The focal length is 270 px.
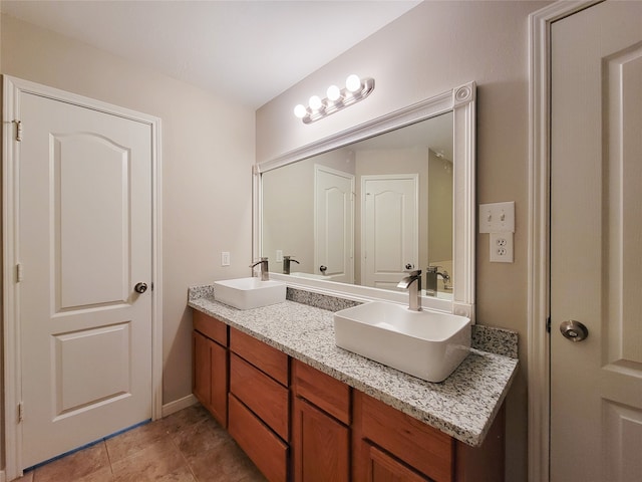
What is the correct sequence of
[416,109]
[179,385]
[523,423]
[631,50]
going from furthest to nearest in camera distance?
[179,385] > [416,109] > [523,423] > [631,50]

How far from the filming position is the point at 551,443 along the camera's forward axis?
95cm

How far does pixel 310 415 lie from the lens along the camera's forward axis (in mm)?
1087

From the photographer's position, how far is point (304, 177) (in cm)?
205

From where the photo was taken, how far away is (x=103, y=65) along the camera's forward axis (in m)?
1.64

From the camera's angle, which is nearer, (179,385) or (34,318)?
(34,318)

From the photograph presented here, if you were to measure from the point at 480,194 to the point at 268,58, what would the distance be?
4.94 ft

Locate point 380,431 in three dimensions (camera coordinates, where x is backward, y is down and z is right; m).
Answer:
(-0.85, 0.61, 0.19)

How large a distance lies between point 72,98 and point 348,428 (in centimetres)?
218

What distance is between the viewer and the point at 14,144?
1367mm

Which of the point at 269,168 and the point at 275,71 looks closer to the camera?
the point at 275,71

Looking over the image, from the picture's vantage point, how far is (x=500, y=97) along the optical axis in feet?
3.48

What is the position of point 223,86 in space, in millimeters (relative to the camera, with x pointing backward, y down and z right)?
(-2004, -1151, -731)

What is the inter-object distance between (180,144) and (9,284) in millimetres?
1223

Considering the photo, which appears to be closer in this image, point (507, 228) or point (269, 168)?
point (507, 228)

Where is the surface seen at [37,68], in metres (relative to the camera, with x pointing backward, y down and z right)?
(-1.43, -0.92, -1.52)

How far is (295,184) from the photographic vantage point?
2.13m

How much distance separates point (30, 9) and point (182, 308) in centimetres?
181

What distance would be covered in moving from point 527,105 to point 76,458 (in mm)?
2807

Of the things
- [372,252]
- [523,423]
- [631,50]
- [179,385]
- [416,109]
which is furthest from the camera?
[179,385]

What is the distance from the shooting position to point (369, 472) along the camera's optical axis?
89cm

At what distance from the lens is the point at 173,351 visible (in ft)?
6.33

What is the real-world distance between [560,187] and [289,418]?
140cm
